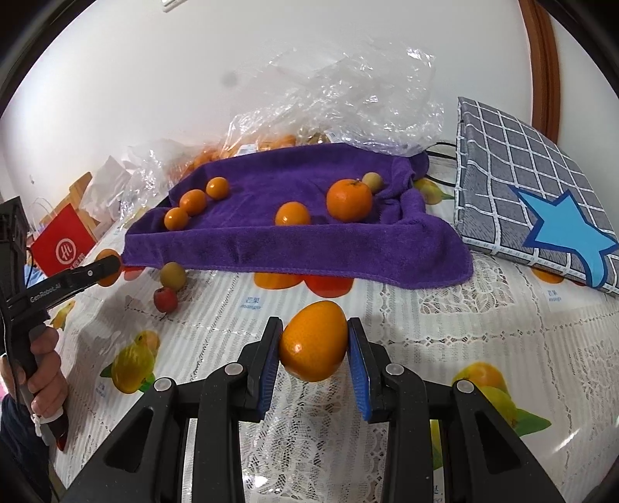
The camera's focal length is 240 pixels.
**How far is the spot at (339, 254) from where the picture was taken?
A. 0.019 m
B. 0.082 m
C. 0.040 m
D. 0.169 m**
D.

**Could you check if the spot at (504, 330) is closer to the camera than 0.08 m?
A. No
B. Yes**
A.

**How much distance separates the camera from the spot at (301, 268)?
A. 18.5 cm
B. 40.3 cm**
A.

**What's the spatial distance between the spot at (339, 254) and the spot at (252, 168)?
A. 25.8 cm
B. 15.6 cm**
A.

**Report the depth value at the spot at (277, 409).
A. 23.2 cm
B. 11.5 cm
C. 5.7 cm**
B.

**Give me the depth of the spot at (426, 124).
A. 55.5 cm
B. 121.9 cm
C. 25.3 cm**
C.

